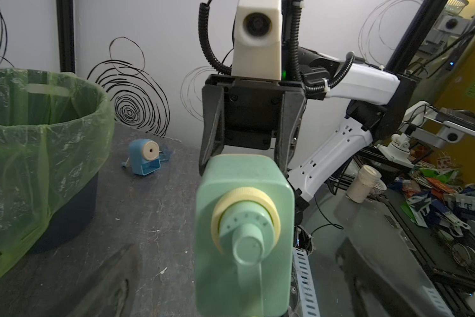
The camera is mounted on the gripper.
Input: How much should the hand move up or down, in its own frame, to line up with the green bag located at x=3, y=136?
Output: Shift 2.6 centimeters down.
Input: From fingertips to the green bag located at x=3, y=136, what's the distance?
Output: Looks like 31.2 centimeters.
